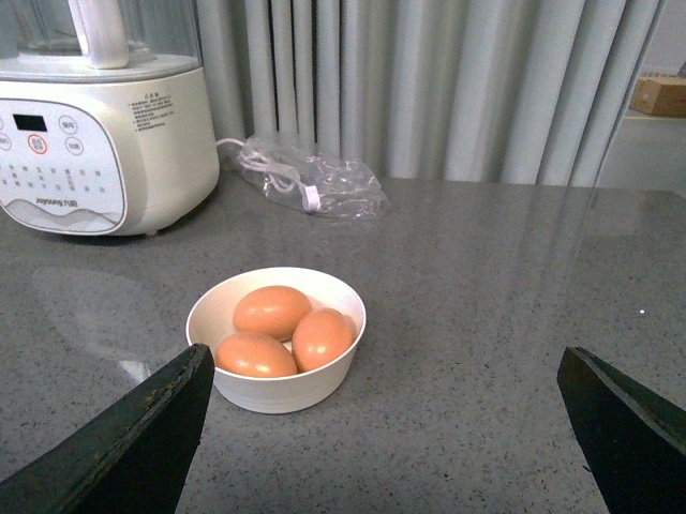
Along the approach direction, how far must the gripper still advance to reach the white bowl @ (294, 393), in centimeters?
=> About 10.4 cm along the axis.
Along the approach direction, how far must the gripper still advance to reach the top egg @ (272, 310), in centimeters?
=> About 17.1 cm along the axis.
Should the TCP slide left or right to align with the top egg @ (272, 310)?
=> Left, that's it.
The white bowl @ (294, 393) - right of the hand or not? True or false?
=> False.
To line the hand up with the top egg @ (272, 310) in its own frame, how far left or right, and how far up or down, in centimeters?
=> Go 5.9 cm left and 11.2 cm down.
